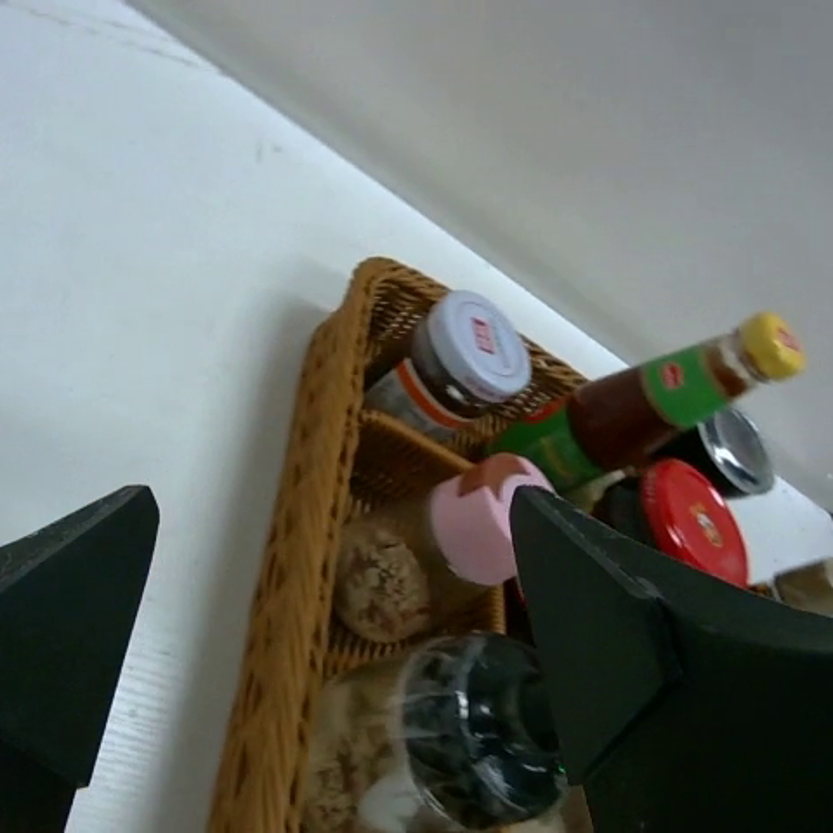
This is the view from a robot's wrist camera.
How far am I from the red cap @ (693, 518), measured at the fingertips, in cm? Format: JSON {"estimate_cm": 21.4}
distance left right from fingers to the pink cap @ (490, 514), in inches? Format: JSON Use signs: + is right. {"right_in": 2.3}
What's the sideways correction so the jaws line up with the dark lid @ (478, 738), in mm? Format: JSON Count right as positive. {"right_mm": 42}
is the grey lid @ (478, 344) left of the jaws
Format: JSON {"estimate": false}
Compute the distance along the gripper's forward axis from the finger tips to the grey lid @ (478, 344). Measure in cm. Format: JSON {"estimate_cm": 16.1}
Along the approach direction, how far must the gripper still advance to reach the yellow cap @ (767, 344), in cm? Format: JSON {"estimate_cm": 14.3}
